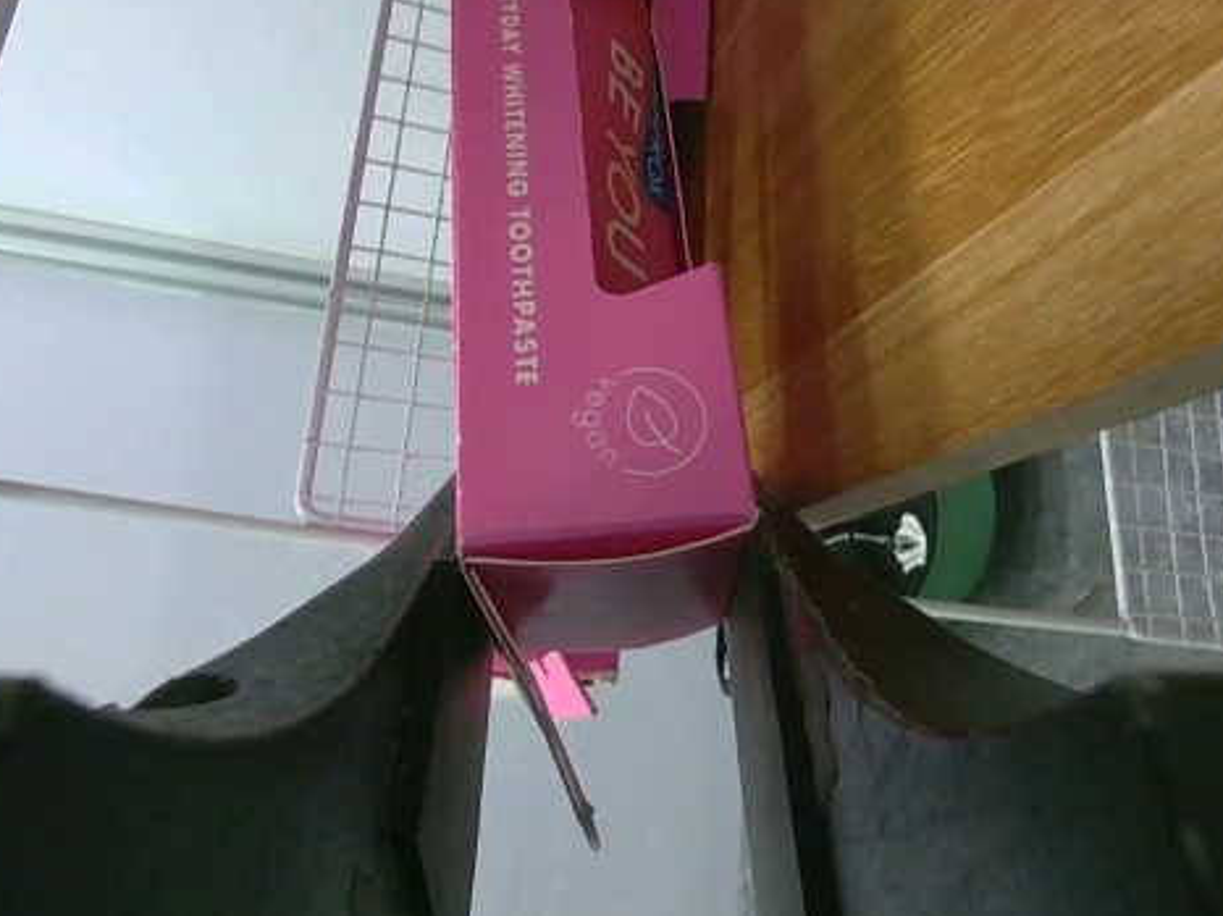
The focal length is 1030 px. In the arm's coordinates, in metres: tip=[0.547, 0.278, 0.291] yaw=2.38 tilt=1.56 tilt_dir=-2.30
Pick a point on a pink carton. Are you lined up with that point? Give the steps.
Pink carton: pixel (607, 494)
Going straight down, the gripper lands at: (744, 511)
Error right in the image ≈ 0.030 m (measured in the arm's xy plane; from this camera angle, the point appears left of the landing spot)
Error up in the image ≈ -0.020 m
Image right, in the arm's axes = (cos(yaw), sin(yaw)) = (cos(2.38), sin(2.38)) = (-0.724, 0.690)
Image up, in the arm's axes = (-sin(yaw), cos(yaw)) = (-0.690, -0.724)
Move = error right × image right + error up × image up = 0.030 × (-0.724, 0.690) + (-0.020) × (-0.690, -0.724) = (-0.008, 0.035) m
Goal = tip + move = (0.547, 0.278) + (-0.008, 0.035) = (0.539, 0.313) m
Distance to move = √((-0.008)² + 0.035²) = 0.036 m
Lined up (within 0.02 m)? 0.036 ≥ 0.02, so no
